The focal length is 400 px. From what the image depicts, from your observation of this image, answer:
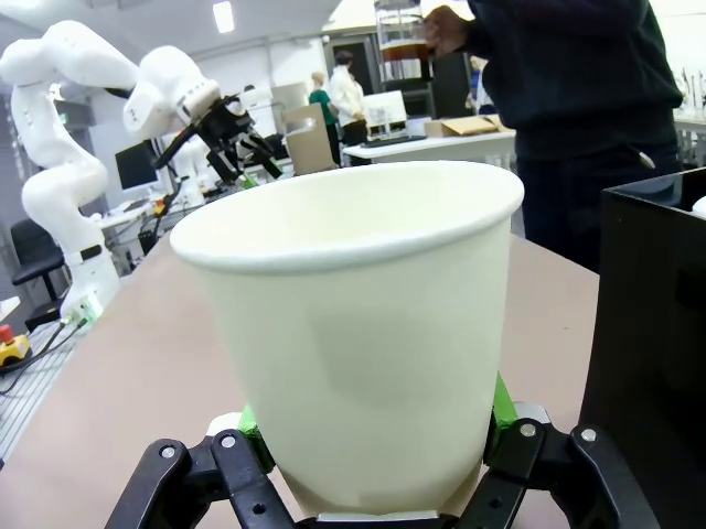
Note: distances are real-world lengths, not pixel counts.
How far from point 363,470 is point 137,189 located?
11.199ft

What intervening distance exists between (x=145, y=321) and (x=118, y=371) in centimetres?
12.1

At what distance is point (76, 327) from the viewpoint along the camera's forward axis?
76.3 cm

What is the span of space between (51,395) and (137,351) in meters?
0.12

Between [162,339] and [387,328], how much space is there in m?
0.42

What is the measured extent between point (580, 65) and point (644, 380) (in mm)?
452

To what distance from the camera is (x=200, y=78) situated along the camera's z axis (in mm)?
621

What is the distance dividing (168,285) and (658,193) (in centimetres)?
62.0

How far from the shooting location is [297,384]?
0.07 meters

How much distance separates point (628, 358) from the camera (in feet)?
0.47

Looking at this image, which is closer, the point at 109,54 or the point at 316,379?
the point at 316,379

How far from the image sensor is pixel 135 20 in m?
2.89

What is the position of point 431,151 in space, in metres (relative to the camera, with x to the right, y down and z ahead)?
(0.350, -0.547, 1.719)

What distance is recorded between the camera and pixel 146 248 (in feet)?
7.02

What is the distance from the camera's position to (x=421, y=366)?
72mm

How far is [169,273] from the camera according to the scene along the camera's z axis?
2.095 ft

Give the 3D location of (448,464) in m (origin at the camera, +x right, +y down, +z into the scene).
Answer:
(0.024, 0.048, 0.091)

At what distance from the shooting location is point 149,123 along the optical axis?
0.62m

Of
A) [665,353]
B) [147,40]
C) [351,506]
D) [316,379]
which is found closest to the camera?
[316,379]

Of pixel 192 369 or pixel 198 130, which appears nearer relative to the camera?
pixel 192 369

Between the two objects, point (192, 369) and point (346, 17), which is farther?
point (346, 17)

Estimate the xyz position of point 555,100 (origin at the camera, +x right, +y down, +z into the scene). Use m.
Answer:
(0.267, -0.229, 0.450)

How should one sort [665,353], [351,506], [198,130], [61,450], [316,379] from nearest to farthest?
1. [316,379]
2. [351,506]
3. [665,353]
4. [61,450]
5. [198,130]
